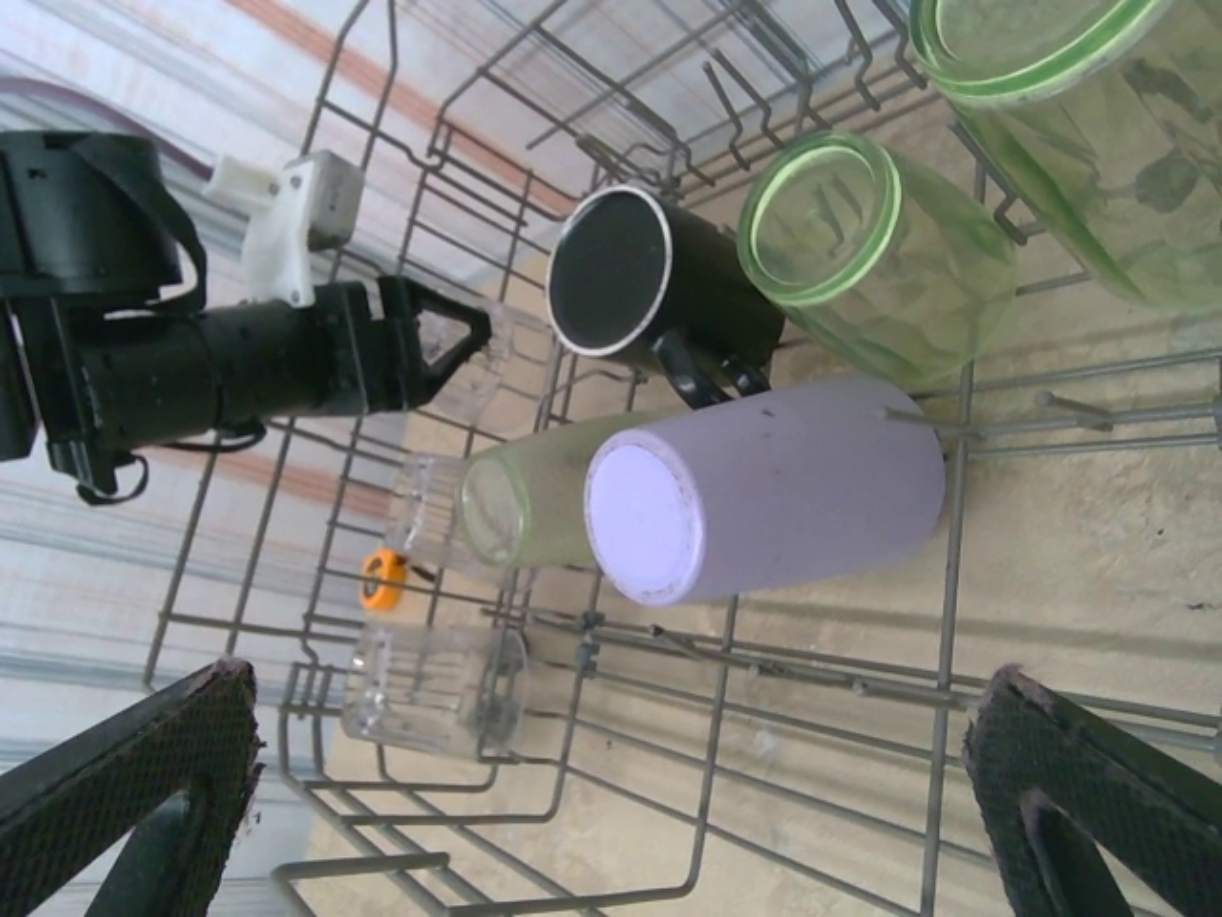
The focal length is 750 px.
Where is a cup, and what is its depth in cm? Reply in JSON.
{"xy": [795, 486], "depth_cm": 23.6}
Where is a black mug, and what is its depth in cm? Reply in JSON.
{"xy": [652, 295], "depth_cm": 32.1}
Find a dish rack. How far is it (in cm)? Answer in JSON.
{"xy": [617, 648], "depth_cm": 46.6}
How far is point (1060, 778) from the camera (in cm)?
7.1
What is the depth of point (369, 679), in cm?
41.8
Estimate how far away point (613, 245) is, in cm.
34.1
